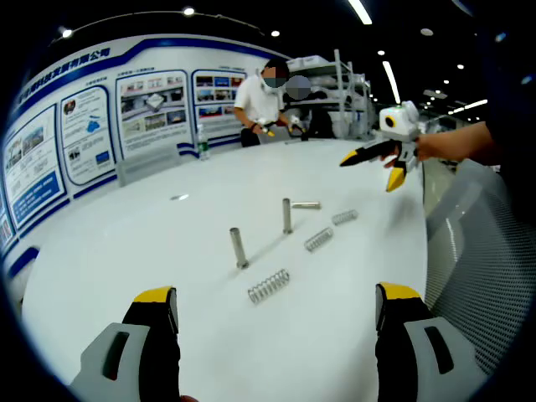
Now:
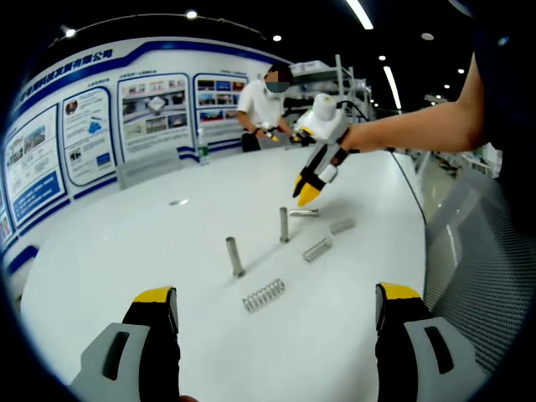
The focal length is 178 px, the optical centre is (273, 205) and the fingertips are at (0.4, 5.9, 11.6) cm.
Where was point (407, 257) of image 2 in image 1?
[408, 248]
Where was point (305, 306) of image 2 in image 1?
[309, 296]
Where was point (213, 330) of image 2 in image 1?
[218, 322]
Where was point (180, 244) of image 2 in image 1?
[182, 239]
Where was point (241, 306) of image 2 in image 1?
[246, 297]
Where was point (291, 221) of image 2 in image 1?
[293, 212]
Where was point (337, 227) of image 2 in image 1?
[338, 218]
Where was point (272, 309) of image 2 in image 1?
[275, 300]
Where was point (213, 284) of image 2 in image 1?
[217, 276]
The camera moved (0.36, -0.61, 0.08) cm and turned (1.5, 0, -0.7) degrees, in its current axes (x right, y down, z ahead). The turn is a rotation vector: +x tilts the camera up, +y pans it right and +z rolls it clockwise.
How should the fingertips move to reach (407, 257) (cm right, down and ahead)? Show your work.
Match in image 1: (408, 248)
Lens distortion: too large to triangulate
Depth by eye ≈ 20.9 cm
Right of the camera ≈ 20.7 cm
Down from the camera ≈ 8.0 cm
Offset = (right, down, depth) − fingertips = (20.7, 8.0, 20.9) − (0.4, 5.9, 11.6) = (20.3, 2.1, 9.3) cm
Would the fingertips close on that exact spot? no
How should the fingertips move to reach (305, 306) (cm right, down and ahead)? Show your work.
Match in image 1: (309, 296)
Lens distortion: too large to triangulate
Depth by eye ≈ 16.9 cm
Right of the camera ≈ 3.5 cm
Down from the camera ≈ 11.0 cm
Offset = (right, down, depth) − fingertips = (3.5, 11.0, 16.9) − (0.4, 5.9, 11.6) = (3.1, 5.1, 5.3) cm
Would the fingertips close on that exact spot? no
